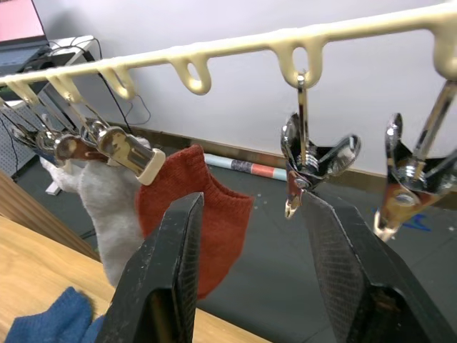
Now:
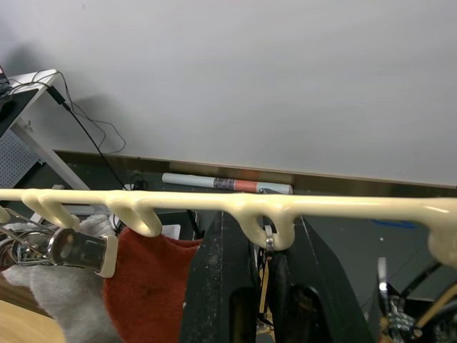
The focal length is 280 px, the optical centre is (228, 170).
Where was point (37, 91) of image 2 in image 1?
[74, 54]
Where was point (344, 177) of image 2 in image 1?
[363, 172]
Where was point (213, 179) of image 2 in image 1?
[231, 161]
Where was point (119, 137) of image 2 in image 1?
[145, 110]
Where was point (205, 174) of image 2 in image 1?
[223, 155]
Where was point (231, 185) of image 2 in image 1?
[248, 168]
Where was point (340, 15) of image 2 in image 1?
[379, 1]
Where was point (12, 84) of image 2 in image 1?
[52, 46]
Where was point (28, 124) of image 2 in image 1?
hidden
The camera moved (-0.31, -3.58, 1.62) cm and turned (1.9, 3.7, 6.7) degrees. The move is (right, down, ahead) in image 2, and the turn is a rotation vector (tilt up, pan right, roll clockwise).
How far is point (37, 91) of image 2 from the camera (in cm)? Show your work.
Match in image 1: (74, 54)
Lens distortion: small
Without the rotation = (74, 54) rotated by (-1.9, -3.7, -6.7) degrees = (39, 81)
Shift in y = 81 − 91 = -10 px
Pixels from centre = 81 − 170 = -89 px
Depth = (focal length × move down − pixels from centre × move ahead) ÷ shift = (280 × (-3.58) − (-89) × 1.62) ÷ (-10) = (-1002.4 − (-144.18)) ÷ (-10) = -858.22 ÷ (-10) = 85.8 cm
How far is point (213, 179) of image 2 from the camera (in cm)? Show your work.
Match in image 1: (231, 161)
Lens distortion: small
Without the rotation = (231, 161) rotated by (-1.9, -3.7, -6.7) degrees = (212, 171)
Shift in y = 171 − 179 = -8 px, too small to triangulate
Estimated depth ≈ 119.1 cm
